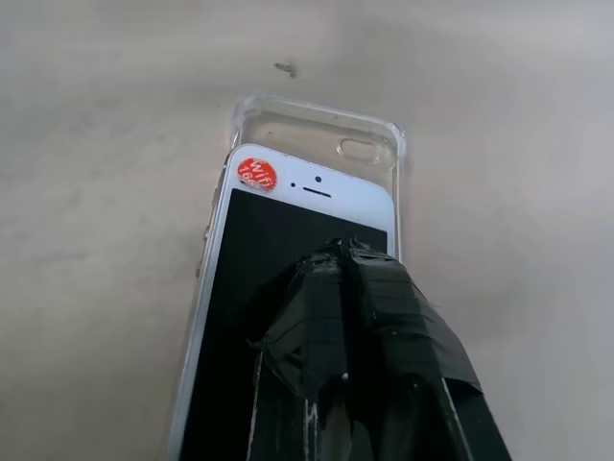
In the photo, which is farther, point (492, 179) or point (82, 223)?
point (492, 179)

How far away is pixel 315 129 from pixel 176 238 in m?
0.058

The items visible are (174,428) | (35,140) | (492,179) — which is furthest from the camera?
(492,179)

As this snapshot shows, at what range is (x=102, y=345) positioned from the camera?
0.301 ft

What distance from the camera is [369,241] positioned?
11.2 centimetres

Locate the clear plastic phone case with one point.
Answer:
(321, 130)

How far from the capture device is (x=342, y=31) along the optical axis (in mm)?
141

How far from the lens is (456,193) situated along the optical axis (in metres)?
0.131

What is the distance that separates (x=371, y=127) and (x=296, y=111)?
2.7 centimetres

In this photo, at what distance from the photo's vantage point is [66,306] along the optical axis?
9.3 centimetres

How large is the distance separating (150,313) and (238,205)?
3.6 cm

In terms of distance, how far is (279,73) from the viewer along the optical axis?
0.130 meters

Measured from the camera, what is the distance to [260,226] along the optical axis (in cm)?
10.5

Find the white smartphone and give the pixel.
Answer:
(289, 250)

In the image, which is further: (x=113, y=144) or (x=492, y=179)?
(x=492, y=179)

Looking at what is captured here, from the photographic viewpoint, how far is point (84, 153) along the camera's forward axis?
0.347 ft

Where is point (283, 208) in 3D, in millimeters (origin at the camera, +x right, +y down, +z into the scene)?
(-5, -6, 109)

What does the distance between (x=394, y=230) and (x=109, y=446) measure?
0.095m

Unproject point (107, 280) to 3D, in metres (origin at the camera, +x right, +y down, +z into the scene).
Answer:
(-0.050, 0.013, 0.097)
